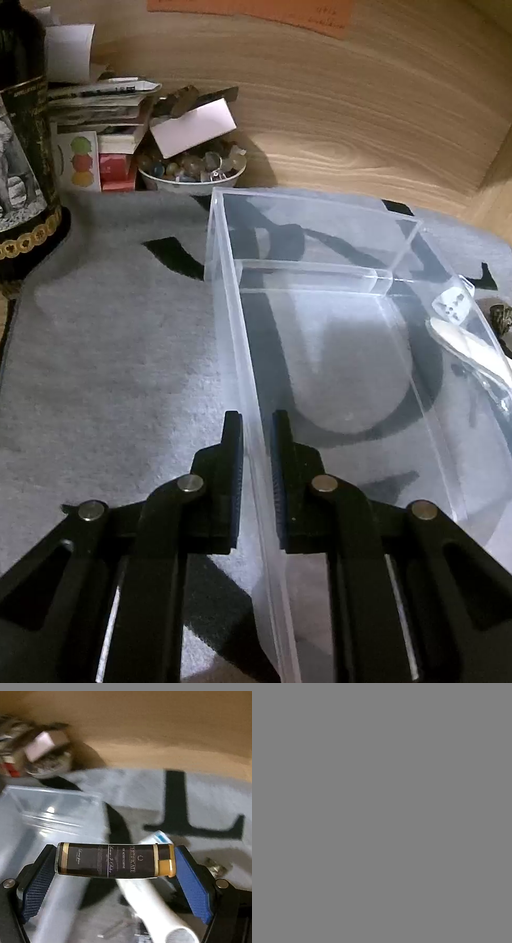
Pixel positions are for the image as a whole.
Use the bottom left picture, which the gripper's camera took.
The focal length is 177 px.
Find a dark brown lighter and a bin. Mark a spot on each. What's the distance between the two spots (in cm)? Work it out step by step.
Dark brown lighter: pixel (116, 860), depth: about 10.8 cm
Bin: pixel (39, 820), depth: about 27.9 cm
Difference in the image plane: about 12.8 cm
Depth difference = 27.9 - 10.8 = 17.1 cm
Total distance = sqrt(difference in the image plane^2 + depth difference^2) = sqrt(12.8^2 + 17.1^2) = 21.4 cm
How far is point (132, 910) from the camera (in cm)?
17.8
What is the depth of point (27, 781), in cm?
33.8
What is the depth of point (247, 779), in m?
0.326
